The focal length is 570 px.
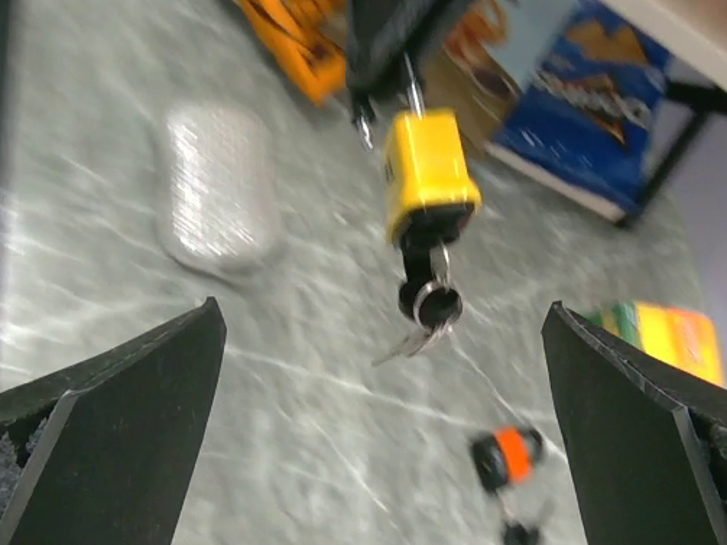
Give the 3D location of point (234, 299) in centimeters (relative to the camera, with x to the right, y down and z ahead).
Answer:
(-10.1, 2.2, 45.9)

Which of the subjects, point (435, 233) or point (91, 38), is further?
point (91, 38)

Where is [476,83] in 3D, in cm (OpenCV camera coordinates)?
(11.1, -18.6, 54.6)

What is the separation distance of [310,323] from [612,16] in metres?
0.507

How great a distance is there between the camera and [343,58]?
51.6 centimetres

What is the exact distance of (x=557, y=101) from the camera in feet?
1.897

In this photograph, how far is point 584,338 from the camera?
0.118 meters

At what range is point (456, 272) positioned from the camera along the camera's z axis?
54.0 centimetres

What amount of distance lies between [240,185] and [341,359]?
0.165 metres

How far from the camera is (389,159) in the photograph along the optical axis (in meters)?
0.201

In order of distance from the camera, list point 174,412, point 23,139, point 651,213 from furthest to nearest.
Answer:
point 651,213 > point 23,139 > point 174,412

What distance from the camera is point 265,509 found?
16.54 inches

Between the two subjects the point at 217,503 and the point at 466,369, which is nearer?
the point at 217,503

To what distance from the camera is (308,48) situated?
0.500 m

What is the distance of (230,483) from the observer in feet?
1.370

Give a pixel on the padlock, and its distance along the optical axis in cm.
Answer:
(428, 177), 18.5 cm

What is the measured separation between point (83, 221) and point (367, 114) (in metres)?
0.305

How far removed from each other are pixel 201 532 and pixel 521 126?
45.1 cm
